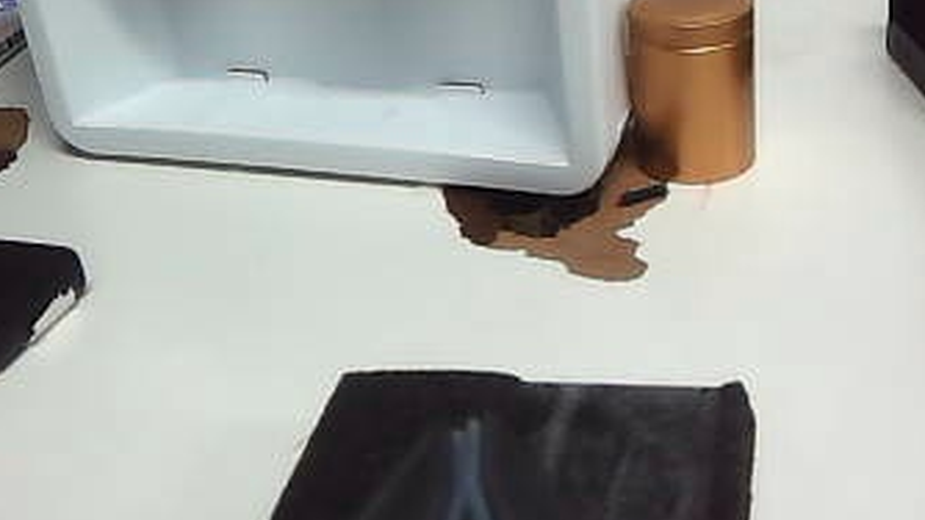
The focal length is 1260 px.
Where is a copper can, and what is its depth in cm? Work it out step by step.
Location: (688, 51)
Opposite edges: (630, 82), (751, 82)
Size in the image = 751 − 630 = 121 px
Physical size ≈ 4.4 cm
Depth = focal length × physical size / size in the image = 1260 × 4.4 / 121 = 45.8 cm
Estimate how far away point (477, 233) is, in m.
0.456
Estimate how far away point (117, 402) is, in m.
0.392
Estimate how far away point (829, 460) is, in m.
0.337
